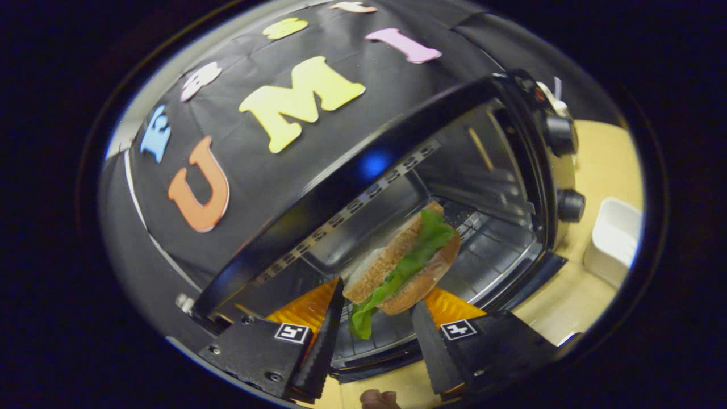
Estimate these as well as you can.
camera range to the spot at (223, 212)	47.1 cm
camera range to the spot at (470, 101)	6.6 cm
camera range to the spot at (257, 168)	46.2 cm
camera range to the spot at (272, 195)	48.8 cm
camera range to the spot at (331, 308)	8.9 cm
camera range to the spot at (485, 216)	17.8 cm
